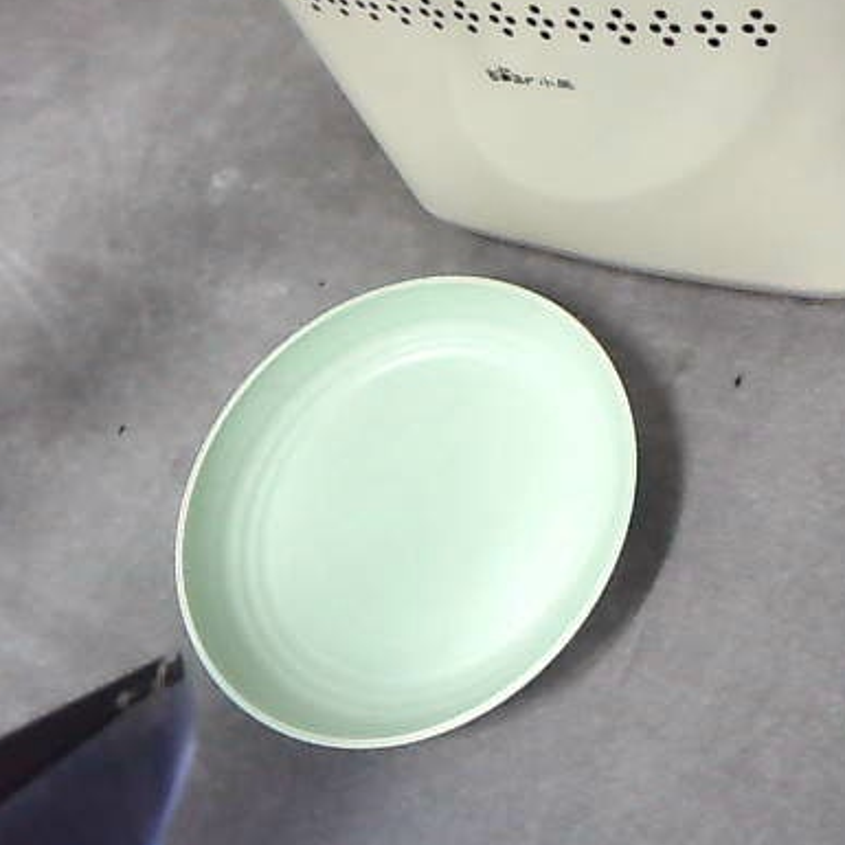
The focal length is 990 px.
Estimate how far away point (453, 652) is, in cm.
38.0
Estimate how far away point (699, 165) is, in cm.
32.3
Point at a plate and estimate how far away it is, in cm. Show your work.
Location: (407, 508)
Edges: (225, 693), (588, 329)
Apparent size = √((588 - 225)² + (693 - 329)²) = 514 px
True size ≈ 20.0 cm
Distance = focal length × true size / apparent size = 990 × 20.0 / 514 = 38.5 cm
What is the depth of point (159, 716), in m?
0.12
